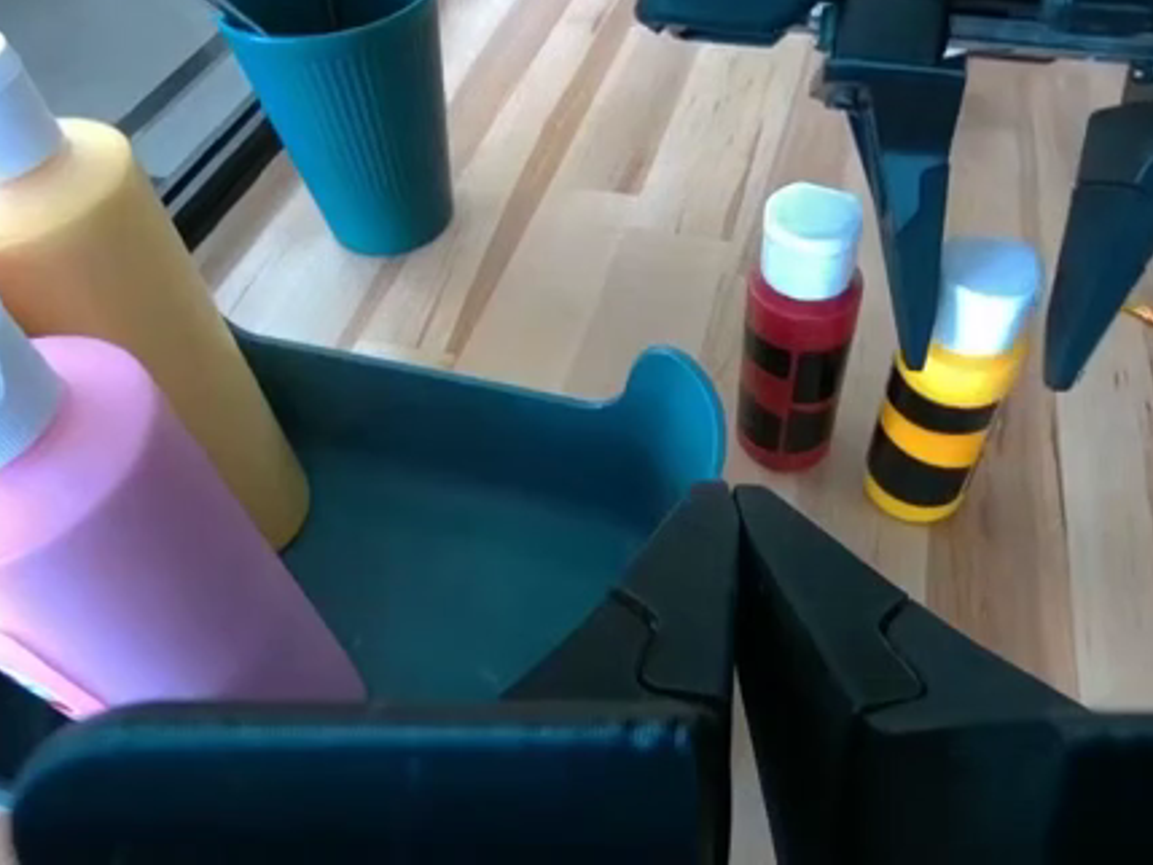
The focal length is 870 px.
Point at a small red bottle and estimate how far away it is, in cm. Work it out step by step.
Location: (804, 283)
Endpoints: (745, 317), (850, 338)
Size in the image = √((850 − 745)² + (338 − 317)²) = 107 px
Physical size ≈ 3.1 cm
Depth = focal length × physical size ÷ size in the image = 870 × 3.1 ÷ 107 = 25.2 cm
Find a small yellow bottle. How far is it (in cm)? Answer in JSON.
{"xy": [944, 398], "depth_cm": 23.9}
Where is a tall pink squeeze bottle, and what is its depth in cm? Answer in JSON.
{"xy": [36, 517], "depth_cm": 13.2}
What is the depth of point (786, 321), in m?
0.249
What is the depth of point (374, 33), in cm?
29.7
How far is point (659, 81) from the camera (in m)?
0.469
